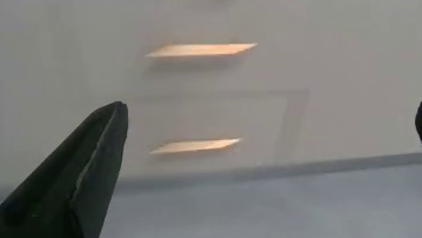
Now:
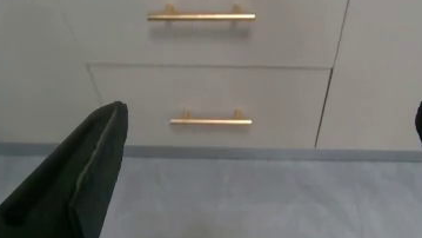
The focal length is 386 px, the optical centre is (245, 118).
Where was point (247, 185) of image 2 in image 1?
[225, 202]
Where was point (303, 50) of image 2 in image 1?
[273, 76]
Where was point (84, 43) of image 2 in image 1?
[81, 82]
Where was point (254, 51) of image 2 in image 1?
[234, 80]
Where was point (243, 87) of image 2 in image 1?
[221, 113]
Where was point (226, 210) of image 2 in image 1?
[212, 226]
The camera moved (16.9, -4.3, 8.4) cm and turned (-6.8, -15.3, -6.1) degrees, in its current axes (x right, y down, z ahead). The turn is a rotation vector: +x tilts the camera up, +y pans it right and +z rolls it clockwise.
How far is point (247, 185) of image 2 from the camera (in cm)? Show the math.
In image 1: (225, 202)
Lens distortion: small
Corrected for the turn = (225, 202) rotated by (6.8, 15.3, 6.1) degrees = (322, 159)
Parallax in x = 322 - 247 = 75 px
Pixels from centre = 322 - 245 = 77 px
Depth = (focal length · move right - pixels from centre · move ahead) / parallax = (386 · 16.9 - 77 · 8.4) / 75 = (6523.4 - 646.8) / 75 = 5876.6 / 75 = 78.4 cm
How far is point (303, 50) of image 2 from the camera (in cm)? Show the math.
In image 1: (273, 76)
Lens distortion: small
Corrected for the turn = (273, 76) rotated by (6.8, 15.3, 6.1) degrees = (390, 34)
Parallax in x = 390 - 303 = 87 px
Pixels from centre = 390 - 245 = 145 px
Depth = (focal length · move right - pixels from centre · move ahead) / parallax = (386 · 16.9 - 145 · 8.4) / 87 = (6523.4 - 1218) / 87 = 5305.4 / 87 = 61.0 cm
